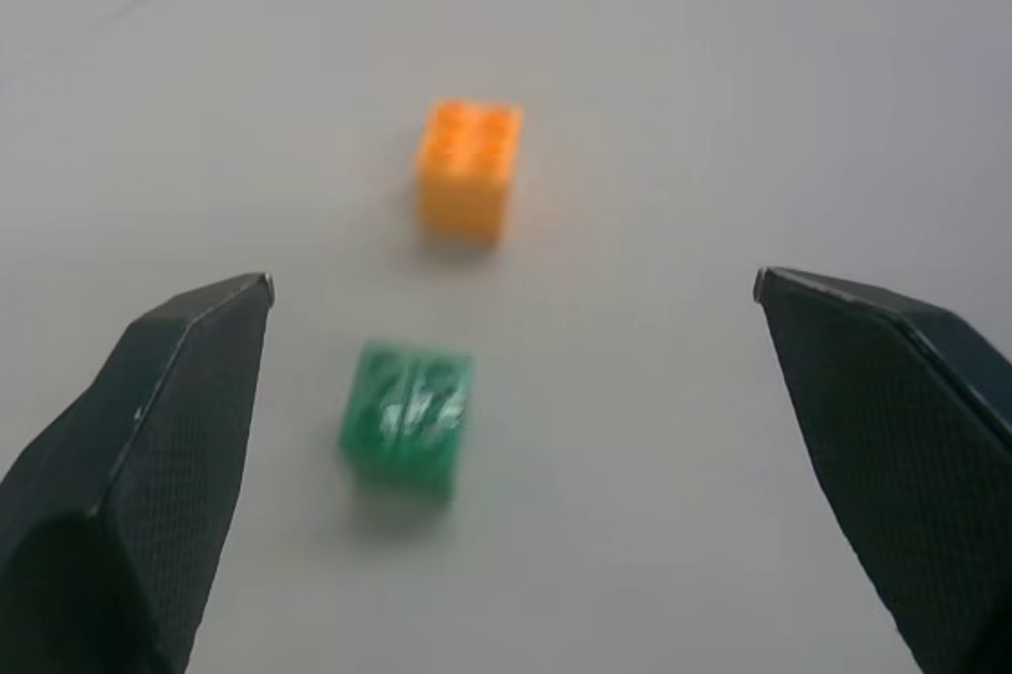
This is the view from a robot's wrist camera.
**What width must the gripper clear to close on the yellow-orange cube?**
roughly 3.2 centimeters

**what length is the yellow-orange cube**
4.8 centimeters or so.

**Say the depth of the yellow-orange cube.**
Somewhere near 22.8 centimeters.

